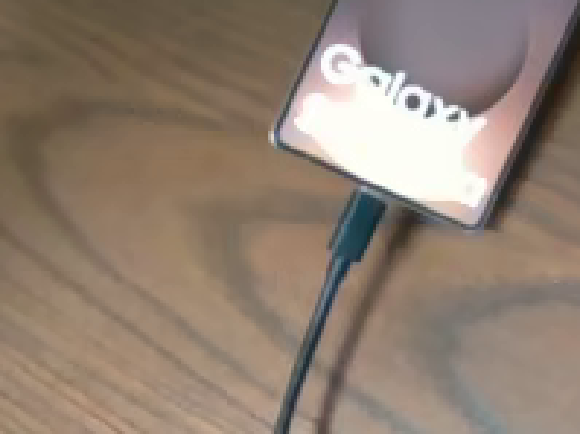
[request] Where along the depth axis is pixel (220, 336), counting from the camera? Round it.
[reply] 36 centimetres.
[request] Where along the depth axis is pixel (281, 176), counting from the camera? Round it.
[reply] 37 centimetres.
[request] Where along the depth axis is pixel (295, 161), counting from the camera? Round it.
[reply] 36 centimetres.
